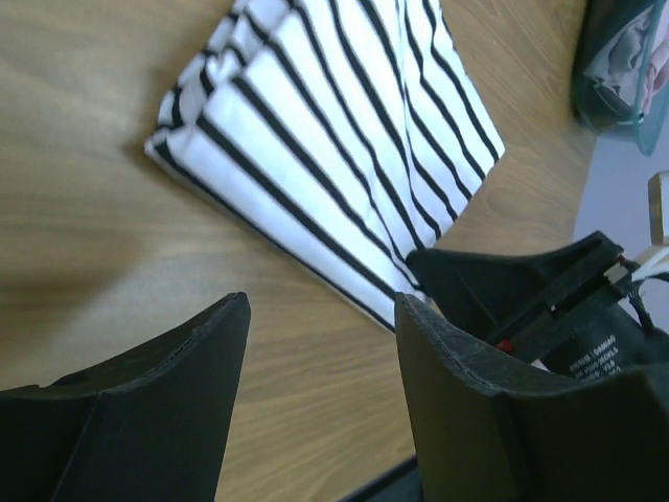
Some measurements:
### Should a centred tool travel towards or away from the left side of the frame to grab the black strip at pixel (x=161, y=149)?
towards

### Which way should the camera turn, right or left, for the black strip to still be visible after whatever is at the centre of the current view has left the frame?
left

